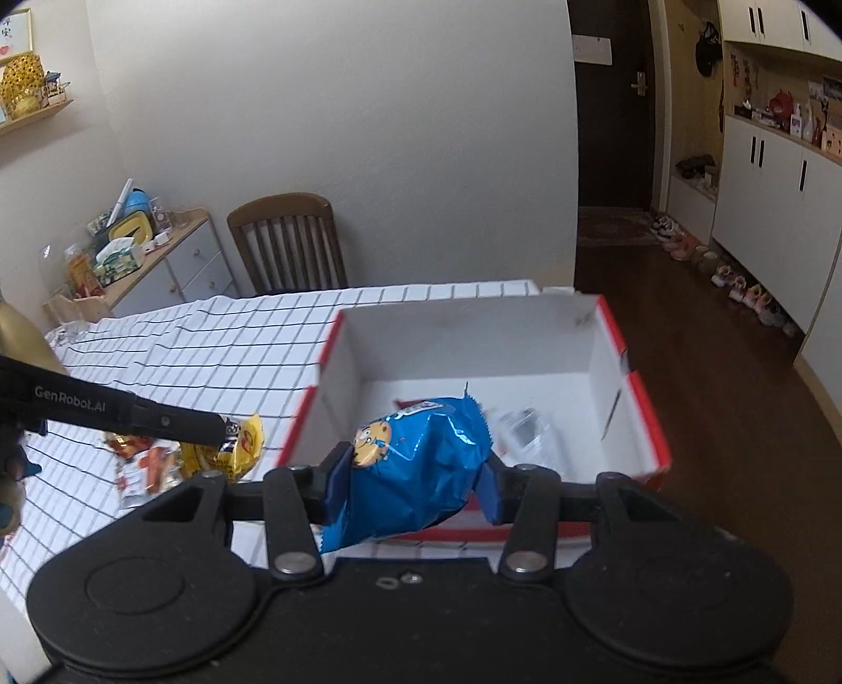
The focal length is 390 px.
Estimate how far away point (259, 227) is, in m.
1.268
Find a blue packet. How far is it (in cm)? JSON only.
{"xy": [416, 464], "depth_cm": 11.9}
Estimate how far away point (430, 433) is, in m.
0.126
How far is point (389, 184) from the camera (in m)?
1.168
